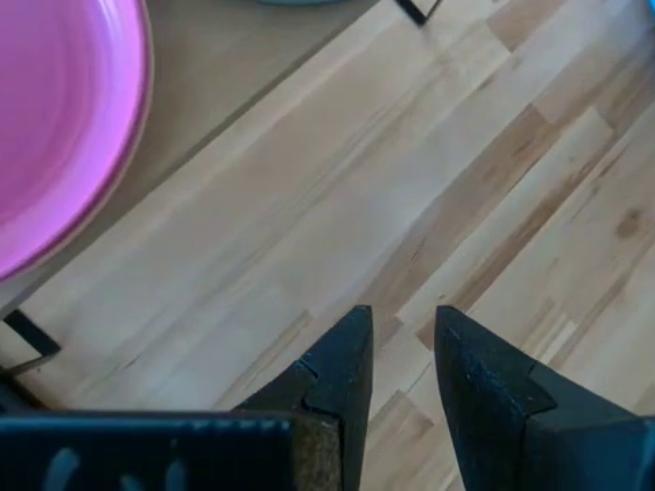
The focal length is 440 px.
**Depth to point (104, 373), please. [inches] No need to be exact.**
13 inches

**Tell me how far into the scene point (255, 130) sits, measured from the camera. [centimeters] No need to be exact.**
36 centimeters

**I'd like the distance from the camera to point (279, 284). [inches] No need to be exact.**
14 inches

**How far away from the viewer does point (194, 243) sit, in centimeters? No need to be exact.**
35 centimeters

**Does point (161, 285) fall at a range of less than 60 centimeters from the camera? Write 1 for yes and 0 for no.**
1

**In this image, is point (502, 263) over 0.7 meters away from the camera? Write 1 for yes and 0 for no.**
0

